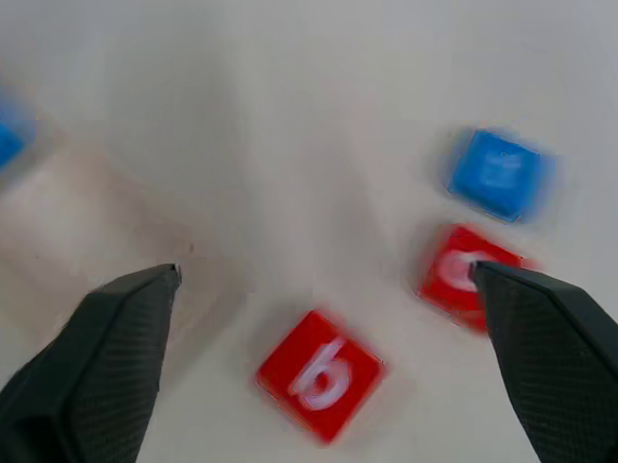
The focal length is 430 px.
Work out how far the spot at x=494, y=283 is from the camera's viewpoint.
9.4 cm
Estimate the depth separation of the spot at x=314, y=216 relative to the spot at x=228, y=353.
2.3 cm
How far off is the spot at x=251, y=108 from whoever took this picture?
18.9 cm
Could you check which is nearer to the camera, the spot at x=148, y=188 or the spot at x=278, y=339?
The spot at x=278, y=339
